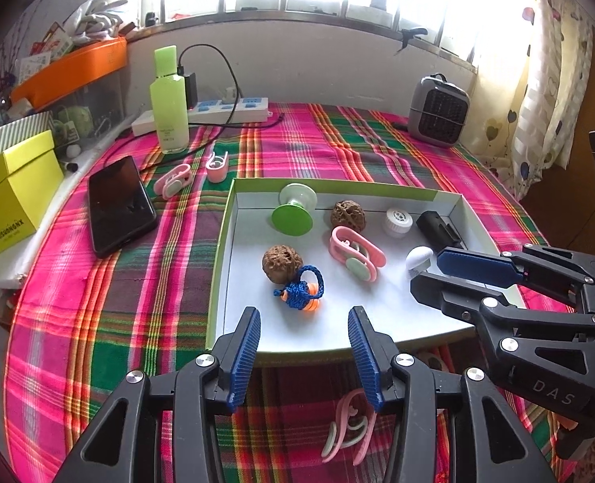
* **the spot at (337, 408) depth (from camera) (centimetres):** 11.8
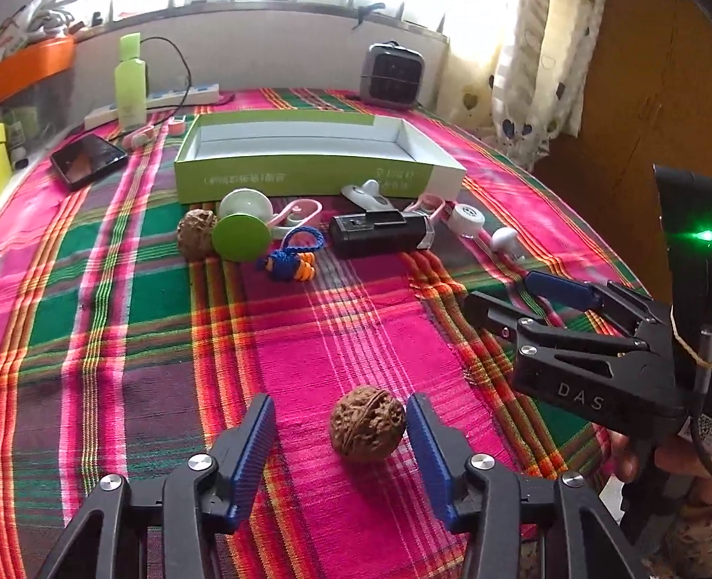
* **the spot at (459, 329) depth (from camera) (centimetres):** 17.9
